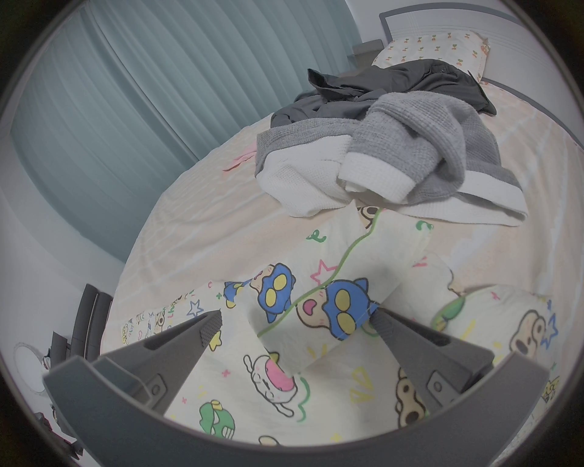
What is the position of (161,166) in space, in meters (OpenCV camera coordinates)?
(-1.056, -0.546, 0.989)

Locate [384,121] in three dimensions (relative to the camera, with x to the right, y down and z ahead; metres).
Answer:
(0.072, -0.087, 0.094)

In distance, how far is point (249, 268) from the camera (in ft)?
0.543

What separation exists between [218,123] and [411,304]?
135.1 centimetres

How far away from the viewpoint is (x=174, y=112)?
77.0 centimetres

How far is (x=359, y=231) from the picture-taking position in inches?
4.09

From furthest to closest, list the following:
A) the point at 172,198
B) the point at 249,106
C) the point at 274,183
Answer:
1. the point at 249,106
2. the point at 172,198
3. the point at 274,183

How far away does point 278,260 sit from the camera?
0.142 metres

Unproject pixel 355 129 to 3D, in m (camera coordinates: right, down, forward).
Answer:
(0.061, -0.101, 0.127)

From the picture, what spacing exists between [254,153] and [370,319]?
44.1 centimetres

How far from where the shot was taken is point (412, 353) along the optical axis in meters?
0.047

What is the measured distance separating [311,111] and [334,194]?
193 mm

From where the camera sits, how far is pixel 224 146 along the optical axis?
750 millimetres

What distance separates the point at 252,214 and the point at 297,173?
0.101 m

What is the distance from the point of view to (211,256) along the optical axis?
0.216 metres

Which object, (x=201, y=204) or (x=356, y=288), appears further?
(x=201, y=204)

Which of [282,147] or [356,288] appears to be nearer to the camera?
[356,288]

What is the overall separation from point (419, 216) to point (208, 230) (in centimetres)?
30.1

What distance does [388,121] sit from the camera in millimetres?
93

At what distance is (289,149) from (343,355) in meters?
0.200

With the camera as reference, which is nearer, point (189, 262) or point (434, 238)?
point (434, 238)

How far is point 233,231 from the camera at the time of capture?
8.92 inches

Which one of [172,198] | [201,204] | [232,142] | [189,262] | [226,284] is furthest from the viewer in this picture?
[232,142]
